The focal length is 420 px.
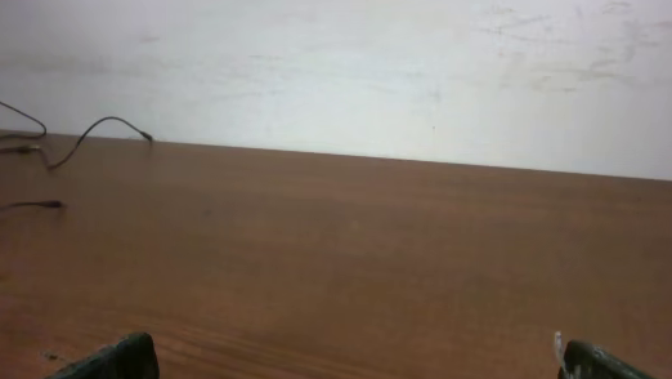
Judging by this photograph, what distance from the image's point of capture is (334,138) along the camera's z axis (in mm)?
660

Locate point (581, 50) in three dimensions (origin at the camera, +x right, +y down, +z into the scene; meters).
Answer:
(0.300, -0.170, 0.497)

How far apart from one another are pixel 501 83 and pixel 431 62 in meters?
0.096

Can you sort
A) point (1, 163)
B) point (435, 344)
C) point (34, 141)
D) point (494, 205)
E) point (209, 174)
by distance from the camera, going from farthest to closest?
point (34, 141) → point (1, 163) → point (209, 174) → point (494, 205) → point (435, 344)

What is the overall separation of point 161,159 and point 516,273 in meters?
0.561

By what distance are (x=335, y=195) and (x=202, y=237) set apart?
6.66 inches

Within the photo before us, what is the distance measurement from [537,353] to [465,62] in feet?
1.259

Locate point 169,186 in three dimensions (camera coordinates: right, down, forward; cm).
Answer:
(-23.0, -0.4, 59.3)

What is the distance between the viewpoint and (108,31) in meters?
0.703

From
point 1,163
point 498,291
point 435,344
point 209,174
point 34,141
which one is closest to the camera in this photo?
point 435,344

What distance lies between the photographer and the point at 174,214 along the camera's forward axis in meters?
0.520

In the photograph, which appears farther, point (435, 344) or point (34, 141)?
point (34, 141)

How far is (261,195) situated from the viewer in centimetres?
55.3

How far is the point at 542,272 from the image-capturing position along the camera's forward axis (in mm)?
379

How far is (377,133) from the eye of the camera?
63.2 centimetres

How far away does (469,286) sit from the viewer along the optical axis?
1.205ft

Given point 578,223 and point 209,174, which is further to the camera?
point 209,174

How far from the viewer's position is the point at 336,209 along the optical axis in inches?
20.05

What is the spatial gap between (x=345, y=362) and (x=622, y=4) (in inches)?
19.44

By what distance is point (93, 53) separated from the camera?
733mm

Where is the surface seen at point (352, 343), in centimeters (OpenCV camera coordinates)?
(1.3, 11.9, 31.9)

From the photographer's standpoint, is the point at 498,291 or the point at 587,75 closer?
the point at 498,291

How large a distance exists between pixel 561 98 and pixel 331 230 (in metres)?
0.346
